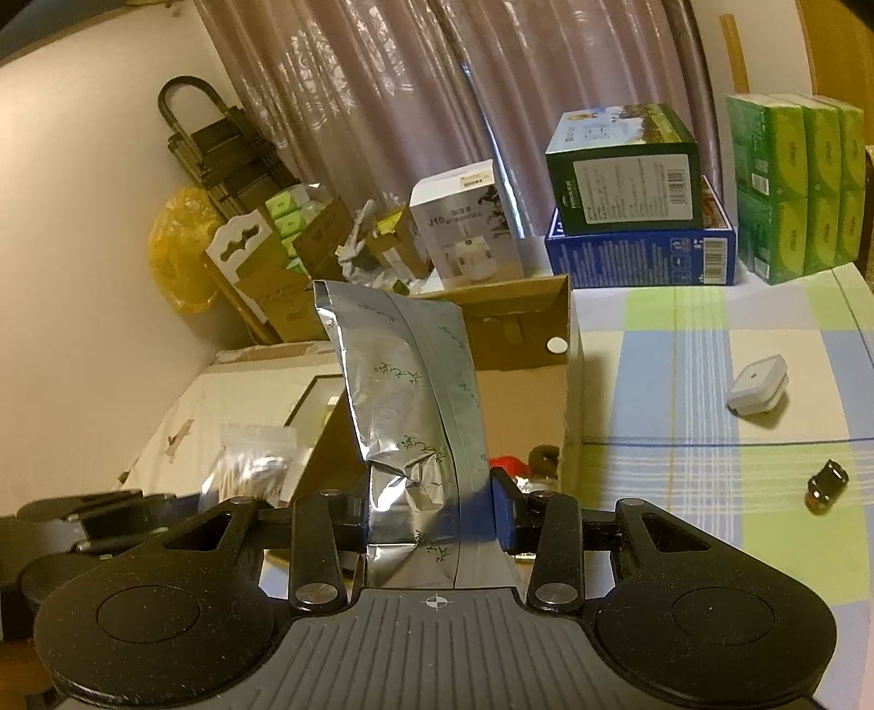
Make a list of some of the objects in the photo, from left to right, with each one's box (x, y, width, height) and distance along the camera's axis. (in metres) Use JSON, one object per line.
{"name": "yellow plastic bag", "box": [148, 187, 74, 127], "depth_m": 1.229}
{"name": "open cardboard box", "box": [234, 198, 118, 144], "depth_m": 1.226}
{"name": "green tissue pack", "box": [275, 210, 32, 29], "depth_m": 1.373}
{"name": "open cardboard box", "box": [291, 276, 291, 223], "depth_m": 0.474}
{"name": "open cardboard box", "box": [365, 205, 66, 75], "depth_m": 1.151}
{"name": "white box", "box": [410, 160, 113, 128], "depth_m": 0.570}
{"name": "red plush toy", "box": [489, 455, 41, 23], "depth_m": 0.369}
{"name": "blue box", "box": [545, 177, 192, 111], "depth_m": 0.453}
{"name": "dark green box", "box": [546, 104, 157, 131], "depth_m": 0.416}

